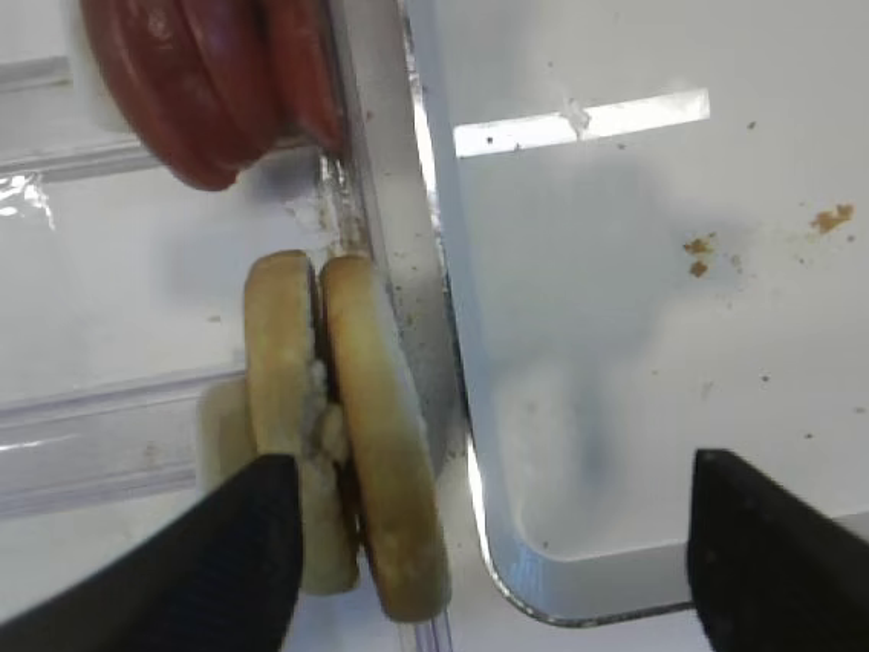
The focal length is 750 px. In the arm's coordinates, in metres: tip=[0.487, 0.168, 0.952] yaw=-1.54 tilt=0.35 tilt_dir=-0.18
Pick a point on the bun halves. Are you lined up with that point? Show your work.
Bun halves: at (386, 444)
Going straight down, the gripper lands at: (464, 410)
Gap right in the image ≈ -0.020 m
Gap up in the image ≈ 0.004 m
Image right, in the arm's axes = (cos(yaw), sin(yaw)) = (cos(-1.54), sin(-1.54)) = (0.031, -1.000)
Image up, in the arm's axes = (-sin(yaw), cos(yaw)) = (1.000, 0.031)
Move = gap right × image right + gap up × image up = -0.020 × (0.031, -1.000) + 0.004 × (1.000, 0.031) = (0.003, 0.020) m
New position = tip + move = (0.487, 0.168) + (0.003, 0.020) = (0.490, 0.188) m
Distance to move = √(0.003² + 0.020²) = 0.02022 m
Lined up (within 0.02 m)? 0.02022 ≥ 0.02, so no
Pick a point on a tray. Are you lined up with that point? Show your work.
Tray: at (612, 352)
Going straight down, the gripper lands at: (464, 410)
Gap right in the image ≈ 0.049 m
Gap up in the image ≈ 0.017 m
Image right, in the arm's axes = (cos(yaw), sin(yaw)) = (cos(-1.54), sin(-1.54)) = (0.031, -1.000)
Image up, in the arm's axes = (-sin(yaw), cos(yaw)) = (1.000, 0.031)
Move = gap right × image right + gap up × image up = 0.049 × (0.031, -1.000) + 0.017 × (1.000, 0.031) = (0.019, -0.048) m
New position = tip + move = (0.487, 0.168) + (0.019, -0.048) = (0.506, 0.120) m
Distance to move = √(0.019² + (-0.048)²) = 0.052 m
Lined up (within 0.02 m)? 0.052 ≥ 0.02, so no
